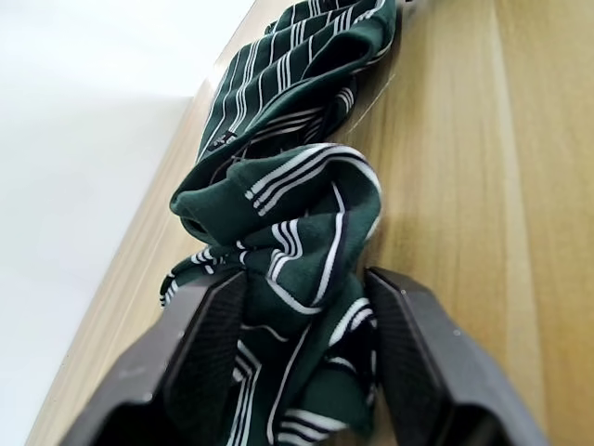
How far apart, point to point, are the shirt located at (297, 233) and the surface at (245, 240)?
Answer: Approximately 2.8 centimetres.
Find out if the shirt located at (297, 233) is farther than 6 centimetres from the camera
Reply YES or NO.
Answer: YES
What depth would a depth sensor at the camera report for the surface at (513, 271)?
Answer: It's roughly 8.6 centimetres from the lens.
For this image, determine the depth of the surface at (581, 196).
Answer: Close to 8.3 centimetres.
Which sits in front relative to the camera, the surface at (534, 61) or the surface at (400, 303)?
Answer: The surface at (400, 303) is the nearer one.
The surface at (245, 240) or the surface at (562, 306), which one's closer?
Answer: The surface at (562, 306), I think.
